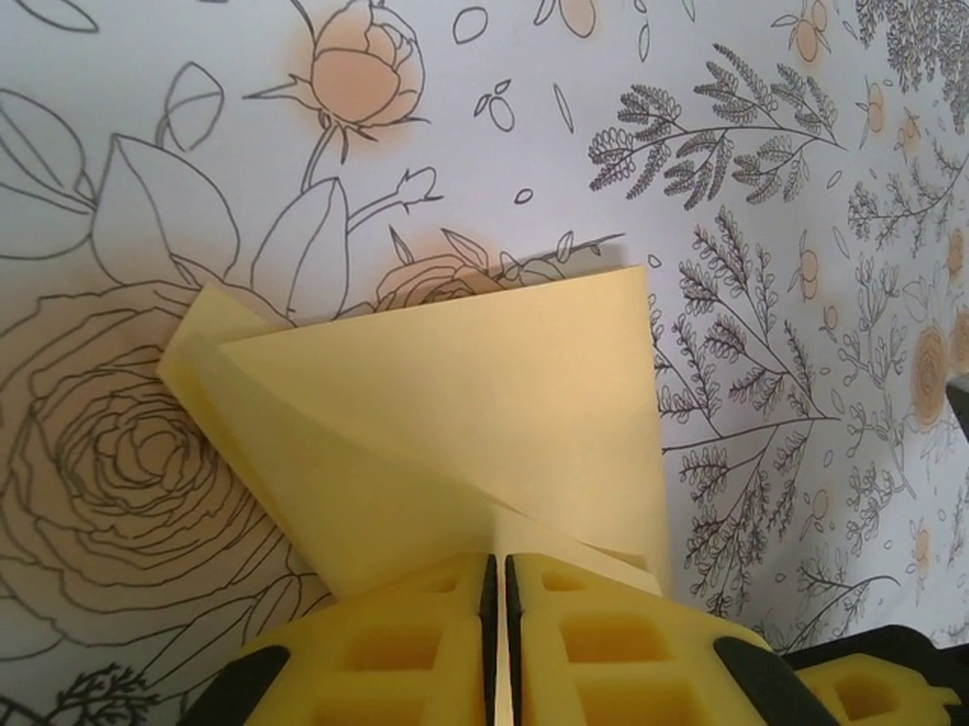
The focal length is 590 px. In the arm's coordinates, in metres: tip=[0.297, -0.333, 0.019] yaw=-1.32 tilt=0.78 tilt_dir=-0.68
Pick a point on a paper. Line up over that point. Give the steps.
Paper: at (412, 437)
Spot straight below the gripper: (484, 571)
Gap right in the picture ≈ -0.014 m
Gap up in the picture ≈ 0.024 m
Picture right, in the arm's axes = (cos(yaw), sin(yaw)) = (cos(-1.32), sin(-1.32)) = (0.248, -0.969)
Picture up, in the arm's axes = (-sin(yaw), cos(yaw)) = (0.969, 0.248)
Move = gap right * picture right + gap up * picture up = -0.014 * (0.248, -0.969) + 0.024 * (0.969, 0.248) = (0.020, 0.020) m
Goal = tip + move = (0.297, -0.333) + (0.020, 0.020) = (0.317, -0.313) m
Distance to move = sqrt(0.020^2 + 0.020^2) = 0.028 m
Lined up before moving (within 0.02 m)? 0.028 >= 0.02, so no
